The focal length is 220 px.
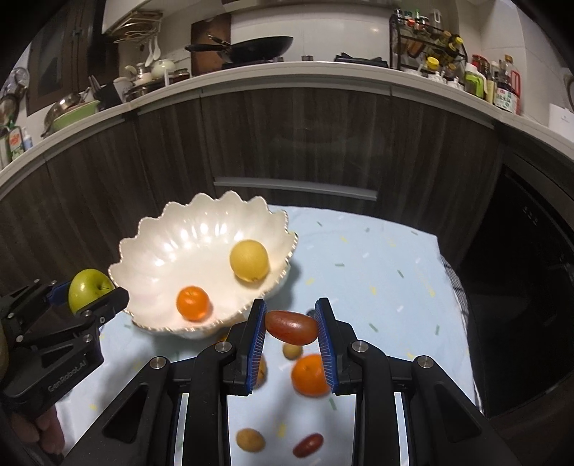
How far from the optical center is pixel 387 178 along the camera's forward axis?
2.015 ft

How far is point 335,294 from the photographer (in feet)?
0.99

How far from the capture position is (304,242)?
391 millimetres

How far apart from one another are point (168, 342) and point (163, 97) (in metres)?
0.79

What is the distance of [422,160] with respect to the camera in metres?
0.54

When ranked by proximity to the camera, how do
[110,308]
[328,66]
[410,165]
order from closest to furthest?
[110,308], [328,66], [410,165]

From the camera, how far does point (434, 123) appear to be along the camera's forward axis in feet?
1.49

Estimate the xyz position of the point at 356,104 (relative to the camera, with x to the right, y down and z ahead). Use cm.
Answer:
(18.1, -39.4, 49.6)

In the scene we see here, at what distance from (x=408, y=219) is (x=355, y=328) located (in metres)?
0.57

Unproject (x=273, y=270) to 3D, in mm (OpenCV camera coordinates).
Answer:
(-24, 32, 305)

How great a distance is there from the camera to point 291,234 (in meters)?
0.30

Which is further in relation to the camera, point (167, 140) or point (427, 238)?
point (167, 140)

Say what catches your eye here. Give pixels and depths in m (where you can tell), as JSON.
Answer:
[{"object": "tan round fruit", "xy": [250, 439]}, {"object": "light blue cloth", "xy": [376, 272], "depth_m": 0.330}, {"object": "bowl", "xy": [172, 246], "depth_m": 0.362}, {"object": "apple", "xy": [87, 288]}, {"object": "red oblong tomato", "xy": [291, 327], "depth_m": 0.105}]

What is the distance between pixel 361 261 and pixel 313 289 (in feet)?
0.33

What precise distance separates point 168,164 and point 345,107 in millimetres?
709

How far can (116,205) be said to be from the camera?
69.6cm

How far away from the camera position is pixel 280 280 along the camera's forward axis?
0.24 meters

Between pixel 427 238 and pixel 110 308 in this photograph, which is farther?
pixel 427 238
